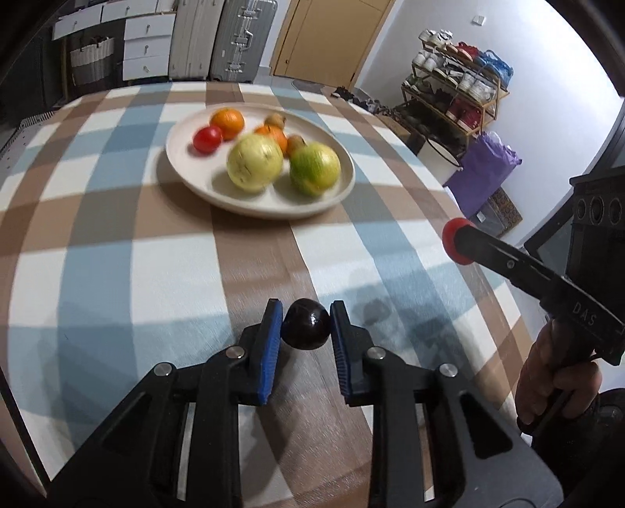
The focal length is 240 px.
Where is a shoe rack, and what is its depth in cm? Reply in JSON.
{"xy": [453, 98], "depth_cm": 125.2}
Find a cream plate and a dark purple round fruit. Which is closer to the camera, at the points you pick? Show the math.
Cream plate: pixel (188, 164), depth ≈ 23.0 cm
Dark purple round fruit: pixel (306, 324), depth ≈ 11.9 cm
Compare the depths: 11.9 < 23.0
Answer: dark purple round fruit
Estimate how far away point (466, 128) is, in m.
1.221
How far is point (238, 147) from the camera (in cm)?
20.1
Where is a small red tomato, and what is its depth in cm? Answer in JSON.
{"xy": [207, 139], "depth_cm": 23.8}
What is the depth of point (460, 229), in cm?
14.8
